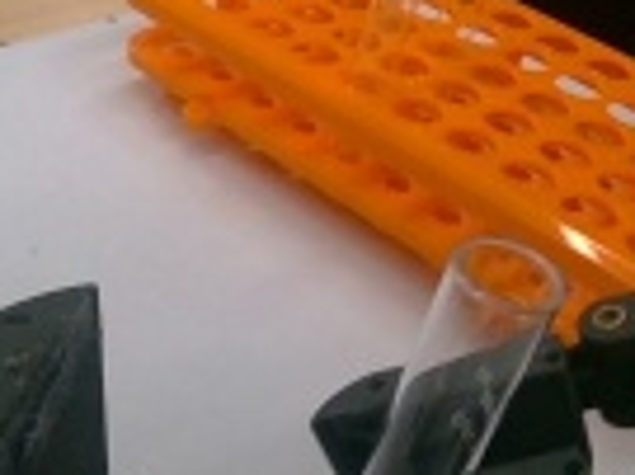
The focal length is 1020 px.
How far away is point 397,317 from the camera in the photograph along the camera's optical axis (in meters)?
0.334

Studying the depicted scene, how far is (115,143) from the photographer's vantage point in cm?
38.9

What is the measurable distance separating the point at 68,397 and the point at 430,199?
0.887 ft

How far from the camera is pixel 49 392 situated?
0.273ft

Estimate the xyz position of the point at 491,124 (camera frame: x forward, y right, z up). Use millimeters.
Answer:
(353, 59, 37)

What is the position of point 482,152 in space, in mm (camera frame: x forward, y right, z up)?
(338, 53, 27)

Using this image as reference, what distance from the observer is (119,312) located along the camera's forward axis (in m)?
0.316

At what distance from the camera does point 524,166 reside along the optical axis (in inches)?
12.99

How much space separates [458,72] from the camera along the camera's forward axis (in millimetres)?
371

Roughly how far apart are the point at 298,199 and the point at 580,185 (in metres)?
0.104

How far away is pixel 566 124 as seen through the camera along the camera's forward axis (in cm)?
35.2

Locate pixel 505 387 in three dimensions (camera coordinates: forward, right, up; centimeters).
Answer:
(14.1, 2.6, -2.1)

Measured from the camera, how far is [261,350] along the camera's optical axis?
31.2 centimetres

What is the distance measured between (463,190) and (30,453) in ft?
0.837

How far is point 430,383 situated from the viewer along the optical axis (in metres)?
0.143
